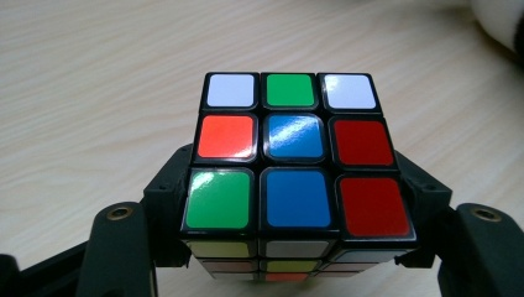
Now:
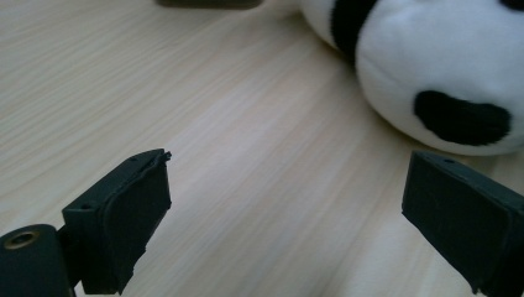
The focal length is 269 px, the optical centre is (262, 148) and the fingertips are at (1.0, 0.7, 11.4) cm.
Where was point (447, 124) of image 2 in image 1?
out of view
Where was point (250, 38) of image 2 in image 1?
[404, 24]
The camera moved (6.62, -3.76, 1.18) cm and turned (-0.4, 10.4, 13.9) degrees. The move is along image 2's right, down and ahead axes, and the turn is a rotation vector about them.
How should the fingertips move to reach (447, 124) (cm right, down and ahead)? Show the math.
Match in image 1: out of view, so can't triangulate
Estimated depth ≈ 14.2 cm
Right of the camera = (x - centre x) × depth / focal length = (447 - 262) × 14.2 / 269 = 9.8 cm
Down from the camera = (y - centre y) × depth / focal length = (124 - 148) × 14.2 / 269 = -1.3 cm
From the fingertips = (right, down, depth) - fingertips = (9.8, -1.3, 14.2) - (1.0, 0.7, 11.4) = (8.8, -2.0, 2.8) cm
If I closed now, would that point be between the fingertips? no
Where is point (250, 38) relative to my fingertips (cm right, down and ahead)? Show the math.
Match in image 1: (404, 24)
Lens distortion: small
Corrected for the turn = (404, 24) rotated by (0.4, -10.4, -13.9) degrees = (316, 7)
Disparity in x = 316 - 250 = 66 px
Pixels from centre = 316 - 262 = 54 px
Depth = (focal length × move right - pixels from centre × move ahead) / disparity = (269 × 6.62 - 54 × 1.18) / 66 = (1780.78 - 63.72) / 66 = 1717.06 / 66 = 26.0 cm
Right of the camera = (x - centre x) × depth / focal length = (250 - 262) × 26.0 / 269 = -1.2 cm
Down from the camera = (y - centre y) × depth / focal length = (38 - 148) × 26.0 / 269 = -10.6 cm
From the fingertips = (right, down, depth) - fingertips = (-1.2, -10.6, 26.0) - (1.0, 0.7, 11.4) = (-2.2, -11.3, 14.6) cm
If I closed now, would that point be between the fingertips? no
